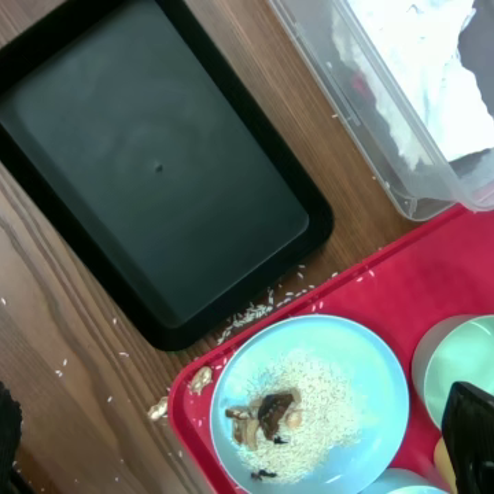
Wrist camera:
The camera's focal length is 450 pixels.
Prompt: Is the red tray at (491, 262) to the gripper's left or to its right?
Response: Right.

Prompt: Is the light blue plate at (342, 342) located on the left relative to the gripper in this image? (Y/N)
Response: N.

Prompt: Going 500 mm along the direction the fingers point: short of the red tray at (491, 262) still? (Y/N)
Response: N.

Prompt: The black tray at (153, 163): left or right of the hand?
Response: Left.

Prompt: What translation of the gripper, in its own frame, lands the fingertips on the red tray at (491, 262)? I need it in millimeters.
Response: Right 255 mm, down 131 mm and forward 313 mm.

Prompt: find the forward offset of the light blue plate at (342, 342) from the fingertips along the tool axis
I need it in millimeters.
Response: 266 mm.

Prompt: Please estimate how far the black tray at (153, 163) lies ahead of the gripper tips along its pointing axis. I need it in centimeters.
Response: 32 cm.

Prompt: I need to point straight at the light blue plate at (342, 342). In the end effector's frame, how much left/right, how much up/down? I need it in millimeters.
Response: Right 104 mm and down 191 mm.

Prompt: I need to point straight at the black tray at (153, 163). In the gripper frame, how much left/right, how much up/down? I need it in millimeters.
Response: Left 70 mm and down 35 mm.

